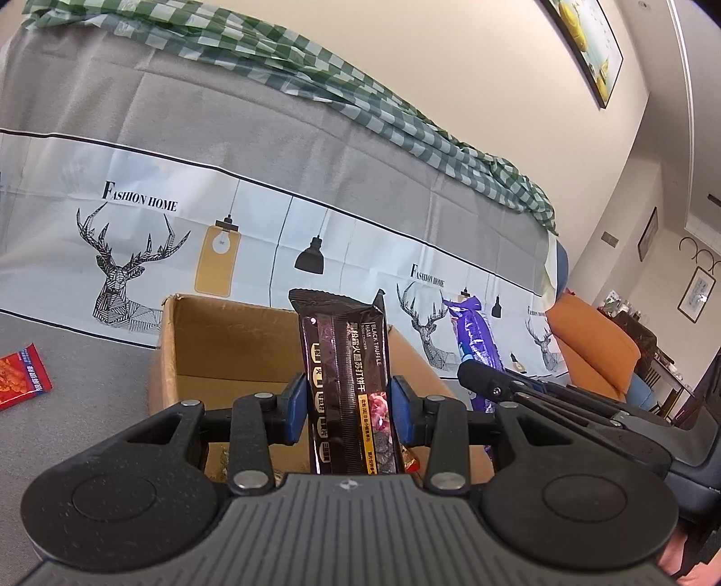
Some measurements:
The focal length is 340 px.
Can you measure the purple bar at (x=476, y=336) to the deer-print cover at (x=135, y=253)?
[1] 18.1 inches
[2] 27.7 inches
[3] 7.7 inches
[4] 11.8 inches
=> 1
depth of the deer-print cover at (x=135, y=253)
[1] 16.5 inches
[2] 23.1 inches
[3] 11.7 inches
[4] 32.5 inches
=> 1
What's the spatial distance between the open cardboard box at (x=216, y=343) and the dark brown cracker pack at (x=347, y=361)?
[1] 8.7 inches
[2] 4.4 inches
=> 1
Find out if the orange cushion at (x=590, y=343) is farther than 20 inches from the camera
[1] No
[2] Yes
=> 2
Compare the open cardboard box at (x=216, y=343) with the point at (x=333, y=420): which one is closer to the camera?
[1] the point at (x=333, y=420)
[2] the open cardboard box at (x=216, y=343)
=> 1
How far is the purple bar at (x=476, y=336) from me, looking through this camera?
[1] 8.6 inches
[2] 4.1 inches
=> 1
Which one is more distant from the lens: the point at (x=514, y=345) or the dark brown cracker pack at (x=347, y=361)?
[1] the point at (x=514, y=345)
[2] the dark brown cracker pack at (x=347, y=361)
=> 1
Nearer to camera: the point at (x=399, y=226), or the point at (x=172, y=179)?
[1] the point at (x=172, y=179)
[2] the point at (x=399, y=226)
=> 1
